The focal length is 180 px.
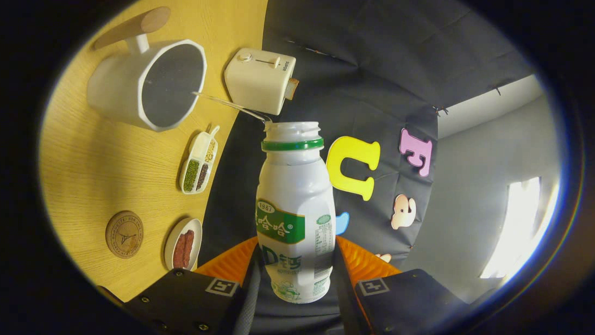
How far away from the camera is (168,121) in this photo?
137 mm

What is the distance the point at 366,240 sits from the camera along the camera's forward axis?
0.897 meters

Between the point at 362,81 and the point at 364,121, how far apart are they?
0.391 m

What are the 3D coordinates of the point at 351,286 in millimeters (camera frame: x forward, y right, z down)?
(72, 29, 73)

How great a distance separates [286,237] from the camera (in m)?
0.103

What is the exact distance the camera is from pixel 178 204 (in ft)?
1.353

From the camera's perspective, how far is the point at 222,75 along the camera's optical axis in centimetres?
46.9

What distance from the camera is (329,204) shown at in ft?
0.363

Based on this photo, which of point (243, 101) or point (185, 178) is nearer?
point (185, 178)

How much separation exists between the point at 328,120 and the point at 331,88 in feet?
0.911

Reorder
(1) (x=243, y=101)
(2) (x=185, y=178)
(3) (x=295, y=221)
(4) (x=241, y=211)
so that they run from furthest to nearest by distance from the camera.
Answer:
(4) (x=241, y=211) > (1) (x=243, y=101) > (2) (x=185, y=178) > (3) (x=295, y=221)

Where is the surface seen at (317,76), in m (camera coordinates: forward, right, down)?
(1.017, 0.125, -0.680)

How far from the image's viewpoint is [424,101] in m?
1.257

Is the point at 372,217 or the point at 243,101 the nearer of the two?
the point at 243,101

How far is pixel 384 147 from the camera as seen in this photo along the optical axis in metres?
1.043

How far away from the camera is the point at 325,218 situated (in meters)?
0.109

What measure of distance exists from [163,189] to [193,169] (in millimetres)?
136

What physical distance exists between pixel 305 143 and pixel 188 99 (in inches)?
6.19

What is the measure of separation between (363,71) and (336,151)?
81.8 cm

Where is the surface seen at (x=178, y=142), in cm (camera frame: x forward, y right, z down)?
(35.0, -28.1, -6.8)

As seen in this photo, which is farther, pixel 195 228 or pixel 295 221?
pixel 195 228

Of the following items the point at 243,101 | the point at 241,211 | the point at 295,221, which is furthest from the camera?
the point at 241,211

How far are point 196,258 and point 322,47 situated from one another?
1494 mm
